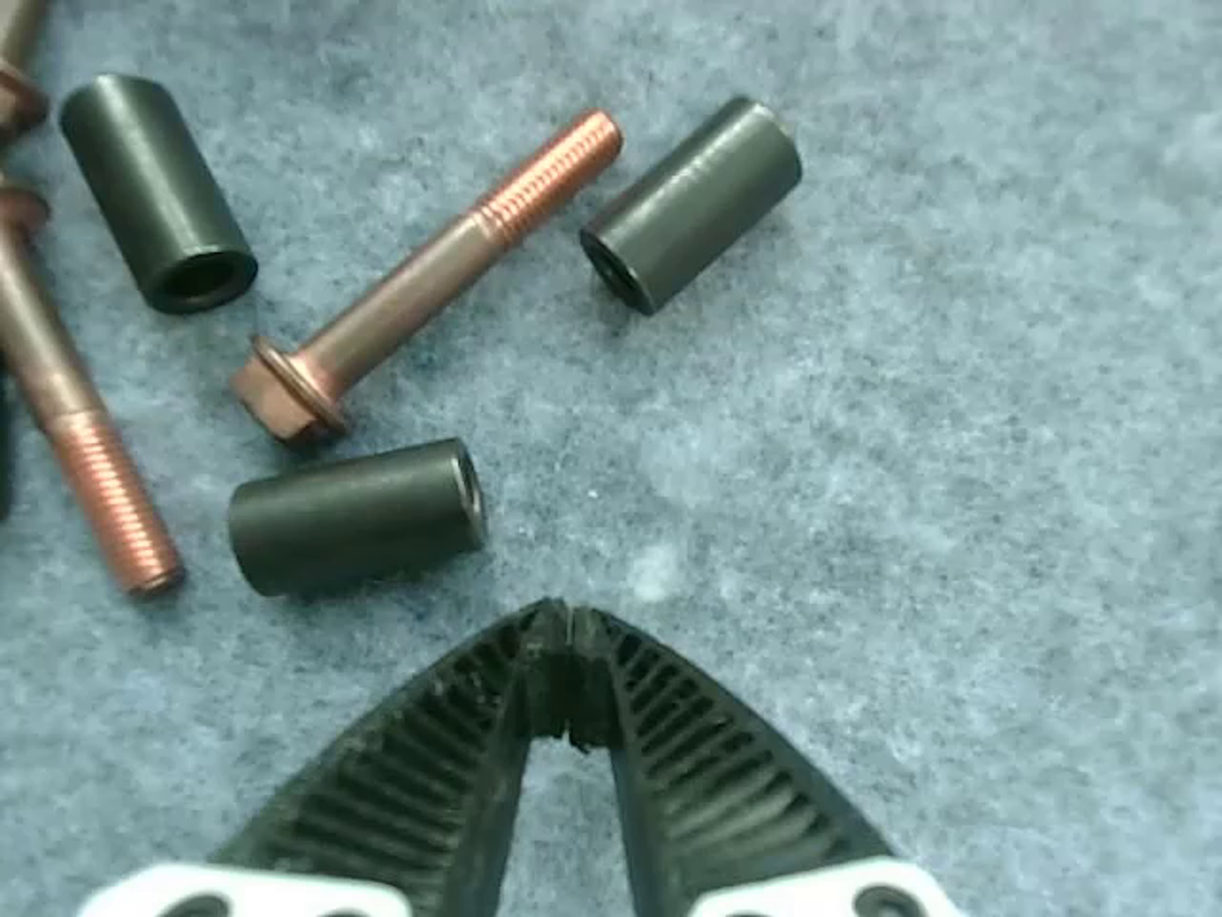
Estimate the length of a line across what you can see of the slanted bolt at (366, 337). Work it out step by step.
Real span ≈ 6.1 cm
Opposite edges: (253, 415), (570, 198)
Span in the image = √((570 − 253)² + (415 − 198)²) = 384 px
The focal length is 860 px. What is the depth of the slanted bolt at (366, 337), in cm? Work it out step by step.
Depth = focal length × real span ÷ span in the image = 860 × 6.1 ÷ 384 = 13.7 cm
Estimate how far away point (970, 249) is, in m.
0.15
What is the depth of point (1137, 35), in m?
0.15
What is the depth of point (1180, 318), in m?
0.14
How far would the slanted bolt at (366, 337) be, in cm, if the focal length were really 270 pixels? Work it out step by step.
Depth = focal length × real span ÷ span in the image = 270 × 6.1 ÷ 384 = 4.3 cm
